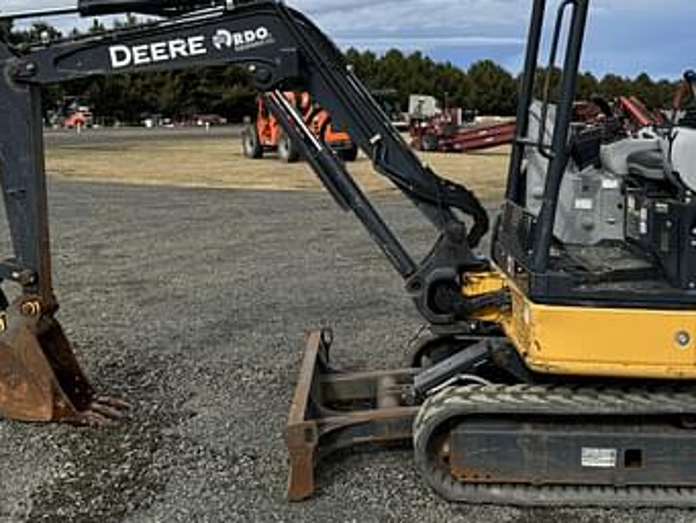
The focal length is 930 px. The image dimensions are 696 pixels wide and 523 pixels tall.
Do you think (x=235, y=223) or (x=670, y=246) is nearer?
(x=670, y=246)

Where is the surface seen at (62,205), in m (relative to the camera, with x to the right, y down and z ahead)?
(-5.32, -1.06, 17.55)

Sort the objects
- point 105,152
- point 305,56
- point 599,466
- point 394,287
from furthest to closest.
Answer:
point 105,152 → point 394,287 → point 305,56 → point 599,466

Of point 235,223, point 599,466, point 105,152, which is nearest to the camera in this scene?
point 599,466

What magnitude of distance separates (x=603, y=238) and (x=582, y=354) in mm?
710

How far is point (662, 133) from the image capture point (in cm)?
514

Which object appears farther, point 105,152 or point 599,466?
point 105,152

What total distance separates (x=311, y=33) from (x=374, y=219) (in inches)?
47.1

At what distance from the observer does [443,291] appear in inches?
228

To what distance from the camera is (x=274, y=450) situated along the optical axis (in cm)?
555

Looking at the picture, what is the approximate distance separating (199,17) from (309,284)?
203 inches

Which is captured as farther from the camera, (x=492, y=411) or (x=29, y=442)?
(x=29, y=442)

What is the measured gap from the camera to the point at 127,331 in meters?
8.36

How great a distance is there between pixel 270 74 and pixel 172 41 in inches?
23.4

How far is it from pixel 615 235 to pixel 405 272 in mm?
1363

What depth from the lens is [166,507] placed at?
16.0 ft

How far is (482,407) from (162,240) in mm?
9415

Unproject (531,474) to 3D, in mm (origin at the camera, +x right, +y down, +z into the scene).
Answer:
(930, 1072, 4754)

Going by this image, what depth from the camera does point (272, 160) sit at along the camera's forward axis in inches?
1169

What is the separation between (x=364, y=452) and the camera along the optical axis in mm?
5481

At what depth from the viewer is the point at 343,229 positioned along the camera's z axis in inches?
565

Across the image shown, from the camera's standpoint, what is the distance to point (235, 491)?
503 cm

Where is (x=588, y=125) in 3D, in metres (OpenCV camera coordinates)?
(1.55, -0.87, 5.88)
